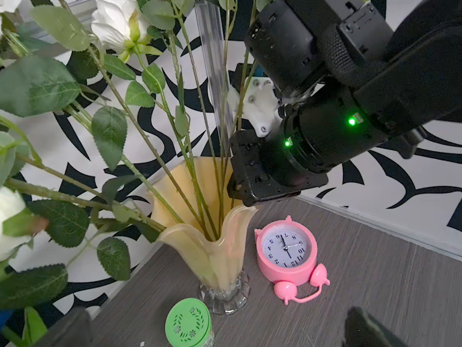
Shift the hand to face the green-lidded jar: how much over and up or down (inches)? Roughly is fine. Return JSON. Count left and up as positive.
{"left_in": 1, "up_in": -11}

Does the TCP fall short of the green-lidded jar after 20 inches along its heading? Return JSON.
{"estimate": false}

